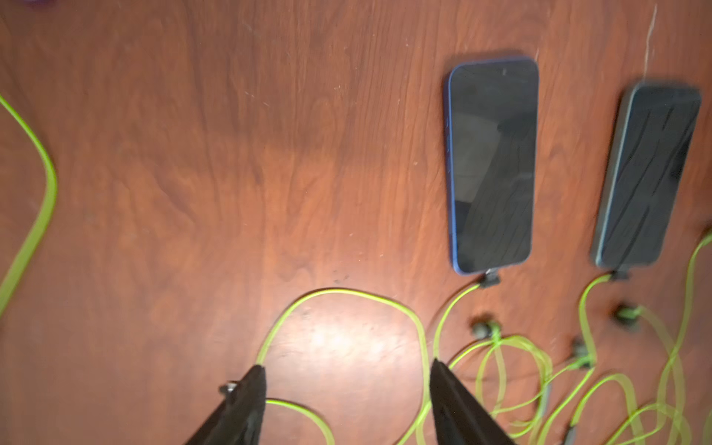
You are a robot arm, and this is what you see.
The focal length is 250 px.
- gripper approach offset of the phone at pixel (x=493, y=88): 14.7 cm
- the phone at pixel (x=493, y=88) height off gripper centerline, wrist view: 9.2 cm up
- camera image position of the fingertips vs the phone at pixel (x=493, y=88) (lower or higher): lower
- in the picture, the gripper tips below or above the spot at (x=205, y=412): above
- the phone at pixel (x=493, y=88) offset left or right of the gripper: 10.6 cm right
